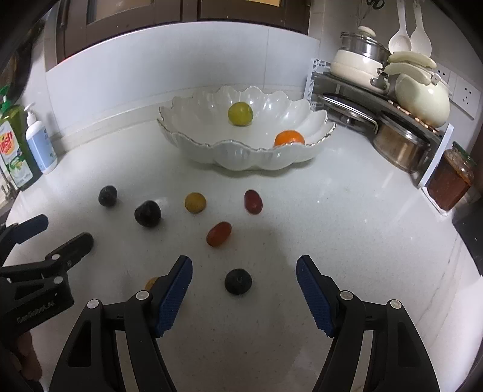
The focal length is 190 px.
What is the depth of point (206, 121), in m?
0.333
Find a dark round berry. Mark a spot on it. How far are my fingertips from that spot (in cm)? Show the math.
Where the fingertips would meet: pixel (245, 258), depth ≈ 12.9 cm
Dark round berry: pixel (238, 280), depth ≈ 13.9 cm
Forward = object depth − fingertip depth = 13.9 − 12.9 = 1.0 cm
Right of the fingertips ≈ -0.6 cm
Down from the fingertips ≈ 2.2 cm
Distance = √(forward² + right² + down²) = √(1.0² + (-0.6)² + 2.2²) = 2.5 cm
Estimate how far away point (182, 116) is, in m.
0.297
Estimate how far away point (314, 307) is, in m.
0.073
